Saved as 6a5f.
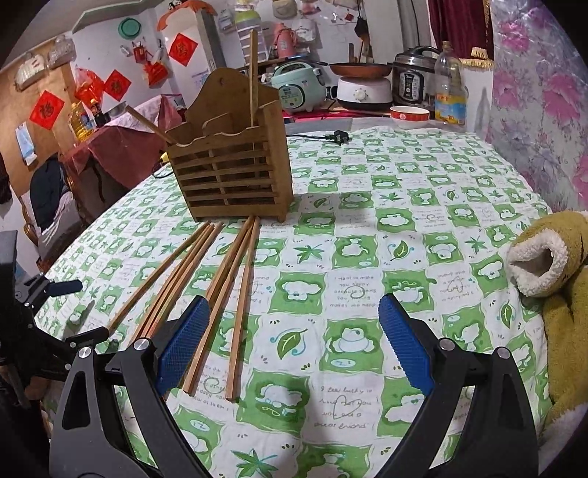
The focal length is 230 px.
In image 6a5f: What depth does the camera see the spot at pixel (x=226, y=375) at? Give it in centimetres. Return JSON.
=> {"result_cm": 14}
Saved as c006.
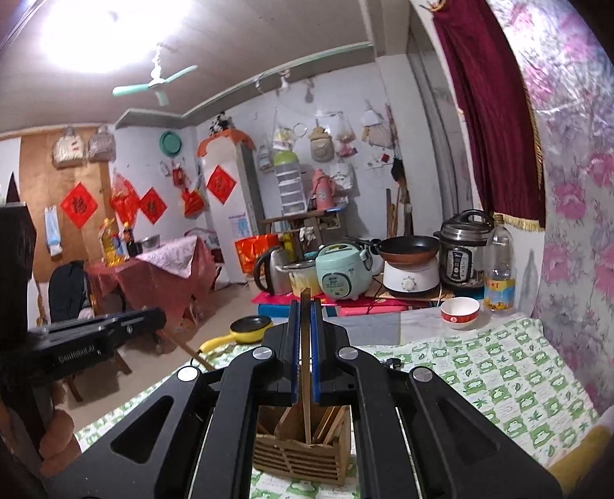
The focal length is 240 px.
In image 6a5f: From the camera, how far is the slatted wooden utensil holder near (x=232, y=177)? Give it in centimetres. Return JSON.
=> {"result_cm": 26}
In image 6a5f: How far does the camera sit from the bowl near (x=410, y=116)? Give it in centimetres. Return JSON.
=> {"result_cm": 49}
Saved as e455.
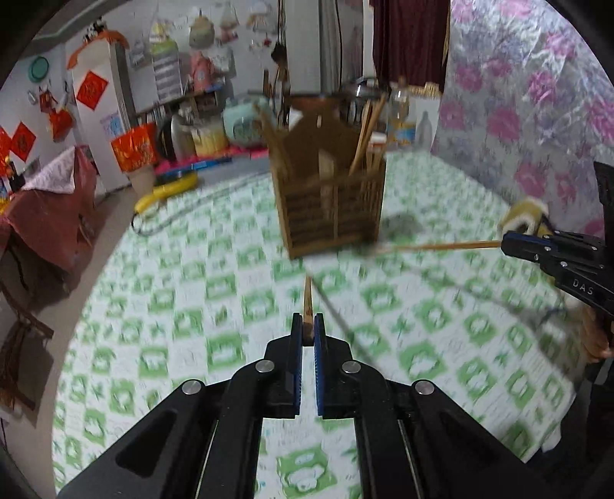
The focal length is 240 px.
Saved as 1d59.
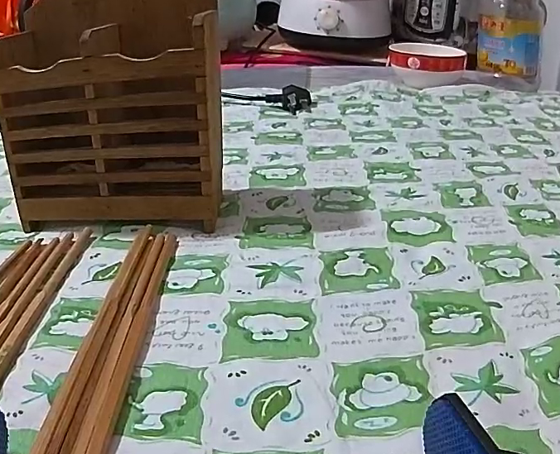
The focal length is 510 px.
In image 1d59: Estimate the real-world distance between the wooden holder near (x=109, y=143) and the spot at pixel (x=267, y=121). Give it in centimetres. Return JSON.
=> {"result_cm": 26}
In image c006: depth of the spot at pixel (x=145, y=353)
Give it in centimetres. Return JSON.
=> {"result_cm": 147}
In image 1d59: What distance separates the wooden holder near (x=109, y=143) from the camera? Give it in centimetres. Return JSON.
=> {"result_cm": 31}
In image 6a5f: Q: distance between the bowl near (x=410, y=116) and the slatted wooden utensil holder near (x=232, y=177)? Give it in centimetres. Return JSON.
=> {"result_cm": 52}
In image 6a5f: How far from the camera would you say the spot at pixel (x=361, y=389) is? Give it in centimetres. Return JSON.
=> {"result_cm": 12}
